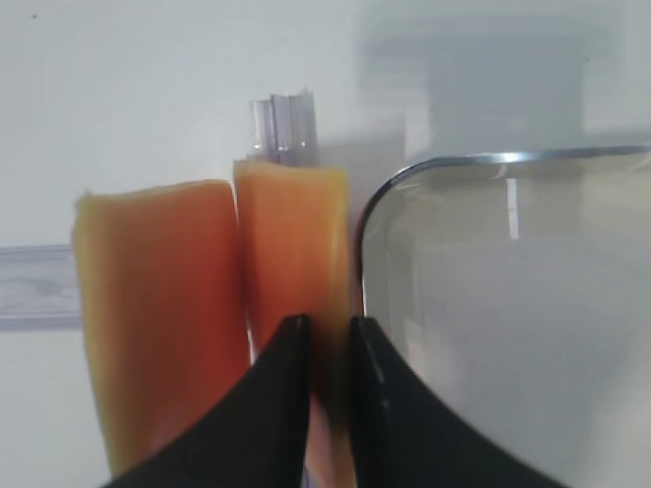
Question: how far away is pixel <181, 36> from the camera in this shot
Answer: 177 millimeters from the camera.

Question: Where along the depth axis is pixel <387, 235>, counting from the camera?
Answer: Somewhere near 184 millimeters.

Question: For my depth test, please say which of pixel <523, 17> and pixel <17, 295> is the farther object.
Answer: Pixel <17, 295>.

